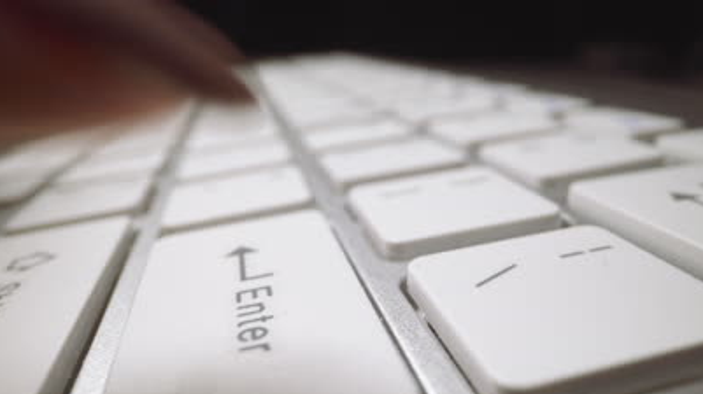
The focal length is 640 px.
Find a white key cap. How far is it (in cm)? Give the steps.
Position in the image: (447, 211)
Opposite edges: (356, 214), (556, 207)
Size in the image = sqrt((556 - 356)^2 + (214 - 207)^2) = 200 px
True size: about 1.6 cm
Distance from the camera = focal length * true size / size in the image = 640 * 1.6 / 200 = 5.1 cm
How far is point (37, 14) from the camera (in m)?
0.055
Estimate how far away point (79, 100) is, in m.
0.062
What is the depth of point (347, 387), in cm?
3.3
